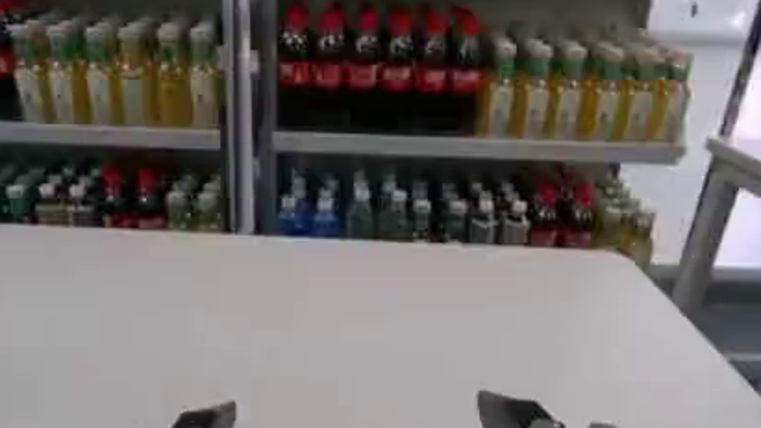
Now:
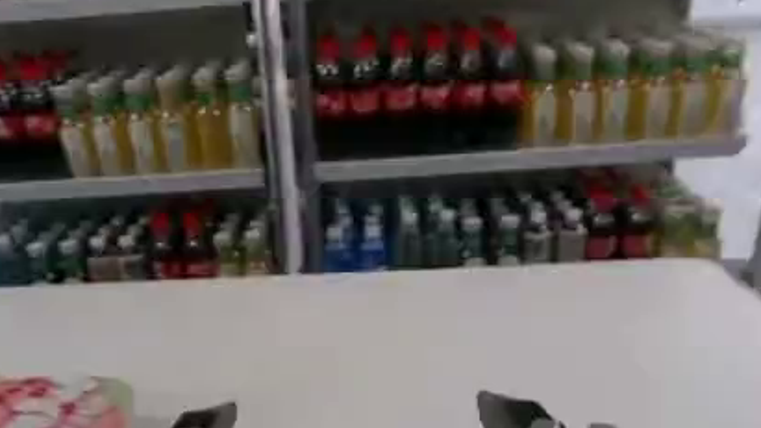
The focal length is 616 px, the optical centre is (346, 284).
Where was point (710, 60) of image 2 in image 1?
[658, 71]
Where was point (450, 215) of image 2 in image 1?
[402, 196]
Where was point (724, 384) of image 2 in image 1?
[620, 363]
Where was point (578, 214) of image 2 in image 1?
[524, 206]
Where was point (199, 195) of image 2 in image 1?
[154, 152]
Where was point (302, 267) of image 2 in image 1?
[253, 233]
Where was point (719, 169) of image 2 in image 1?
[659, 176]
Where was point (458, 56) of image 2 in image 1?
[423, 40]
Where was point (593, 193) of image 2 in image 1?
[540, 188]
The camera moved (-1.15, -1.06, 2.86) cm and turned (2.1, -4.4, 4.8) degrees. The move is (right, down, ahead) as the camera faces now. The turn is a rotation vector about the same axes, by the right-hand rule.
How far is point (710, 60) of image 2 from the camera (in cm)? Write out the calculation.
Same point in image 1: (658, 71)
Lens distortion: small
Without the rotation = (658, 71) rotated by (-2.1, 4.4, -4.8) degrees = (696, 60)
Disparity in x = 696 - 710 = -14 px
Pixels from centre = 696 - 346 = 350 px
Depth = (focal length * move right - pixels from centre * move ahead) / disparity = (616 * (-1.15) - 350 * 2.86) / (-14) = (-708.4 - 1001) / (-14) = -1709.4 / (-14) = 122.1 cm
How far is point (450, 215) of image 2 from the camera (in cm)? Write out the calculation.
Same point in image 1: (402, 196)
Lens distortion: small
Without the rotation = (402, 196) rotated by (-2.1, 4.4, -4.8) degrees = (443, 212)
Disparity in x = 443 - 450 = -7 px, too small to triangulate
Depth ≈ 132.7 cm
